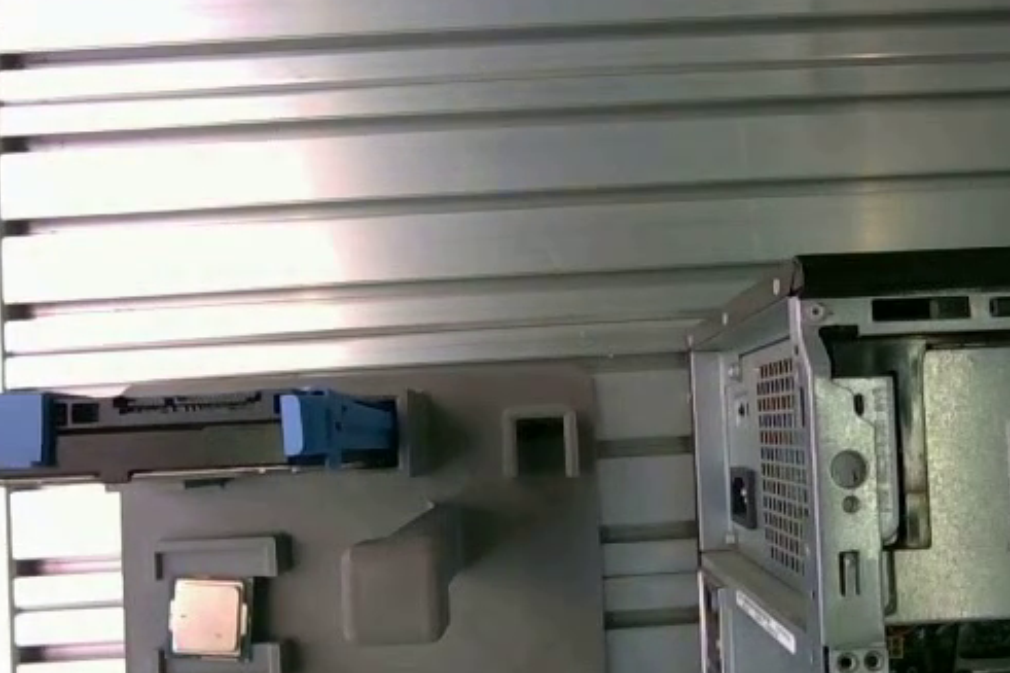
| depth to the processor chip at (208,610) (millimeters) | 354 |
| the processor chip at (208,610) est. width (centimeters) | 3 |
